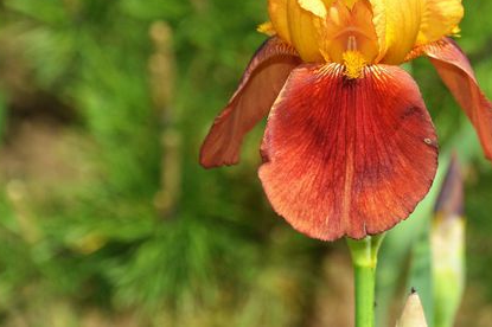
Q1. Could a parallel gripper set to 1 inch close around the red petal at pixel [346, 151]?
A1. no

Q2. Looking at this photo, what's the depth of the red petal at pixel [346, 151]? In inches, please.
A2. 20.8 inches

Q3. How far away from the viewer does the iris flower at pixel [357, 51] sit? In inches, please.
A3. 21.9 inches

